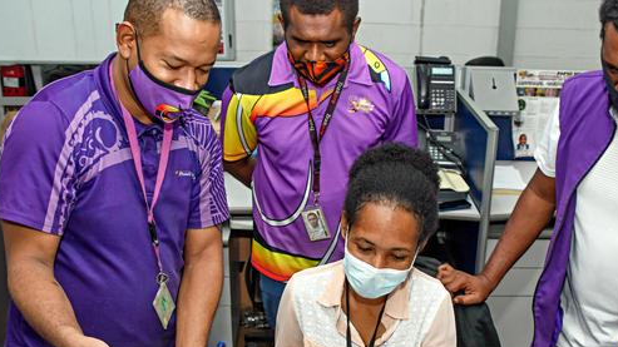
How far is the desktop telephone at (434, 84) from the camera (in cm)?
300.4
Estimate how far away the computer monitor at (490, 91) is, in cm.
313.1
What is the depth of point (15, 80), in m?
4.078
